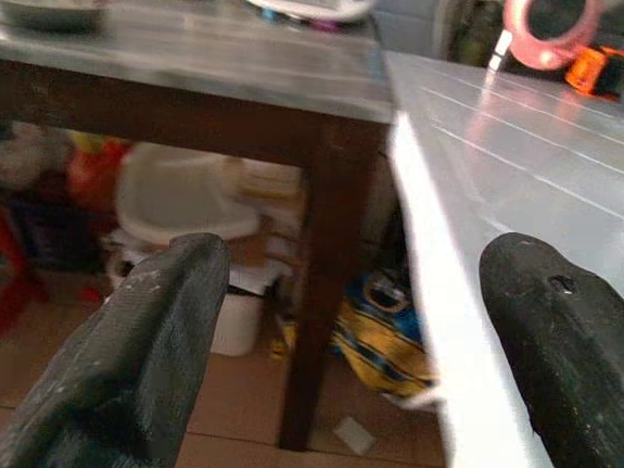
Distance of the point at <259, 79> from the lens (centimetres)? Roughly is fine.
Close to 44 centimetres.
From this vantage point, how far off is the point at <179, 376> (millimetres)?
Estimated at 73 millimetres.
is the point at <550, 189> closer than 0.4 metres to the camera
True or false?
true
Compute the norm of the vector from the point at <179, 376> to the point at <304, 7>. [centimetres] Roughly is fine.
Close to 78 centimetres.
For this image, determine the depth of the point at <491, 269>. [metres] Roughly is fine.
About 0.10 metres from the camera.
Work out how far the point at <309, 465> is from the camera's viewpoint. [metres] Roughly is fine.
It's 0.85 metres away.
